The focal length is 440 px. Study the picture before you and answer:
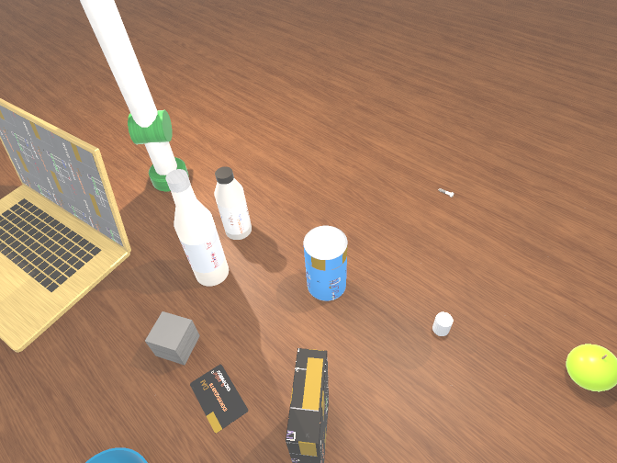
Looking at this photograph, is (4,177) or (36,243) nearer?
(36,243)

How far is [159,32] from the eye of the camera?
4.622 ft

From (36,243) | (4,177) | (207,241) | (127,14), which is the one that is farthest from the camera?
(127,14)

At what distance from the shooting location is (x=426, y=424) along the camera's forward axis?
0.594 meters

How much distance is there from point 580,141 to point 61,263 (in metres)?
1.080

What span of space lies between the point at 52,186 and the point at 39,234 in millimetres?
98

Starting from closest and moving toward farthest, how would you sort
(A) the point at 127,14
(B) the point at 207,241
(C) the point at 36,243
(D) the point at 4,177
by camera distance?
(B) the point at 207,241, (C) the point at 36,243, (D) the point at 4,177, (A) the point at 127,14

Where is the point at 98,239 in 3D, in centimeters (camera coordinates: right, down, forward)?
(-40.4, 1.5, 82.1)

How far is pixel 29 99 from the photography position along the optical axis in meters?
1.185

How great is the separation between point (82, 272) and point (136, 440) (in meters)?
0.328

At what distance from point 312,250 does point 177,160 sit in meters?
0.444

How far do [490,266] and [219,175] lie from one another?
0.484 metres

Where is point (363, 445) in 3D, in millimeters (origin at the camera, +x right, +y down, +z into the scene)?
(72, 283, 580)

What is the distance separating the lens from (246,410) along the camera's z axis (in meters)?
0.614

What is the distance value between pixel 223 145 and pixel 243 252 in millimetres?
325

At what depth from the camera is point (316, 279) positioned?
68.0 centimetres

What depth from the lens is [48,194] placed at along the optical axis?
2.868 ft

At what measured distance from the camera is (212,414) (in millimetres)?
612

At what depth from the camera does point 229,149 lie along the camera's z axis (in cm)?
99.7

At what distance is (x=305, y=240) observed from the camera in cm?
65.6

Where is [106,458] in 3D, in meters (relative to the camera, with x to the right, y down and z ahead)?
(-0.263, 0.296, 0.557)

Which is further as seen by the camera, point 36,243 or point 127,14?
point 127,14
